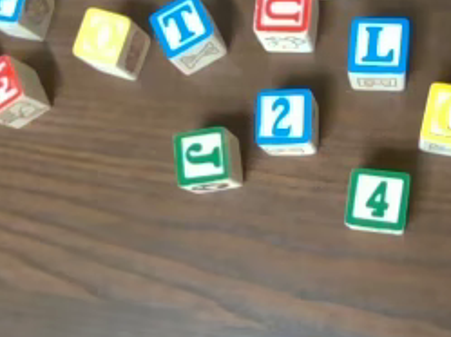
Side to side, the width of the green block at (377, 187) is about 31 mm.
The distance from the green block at (377, 187) to the cube at (209, 165) is 91 mm.
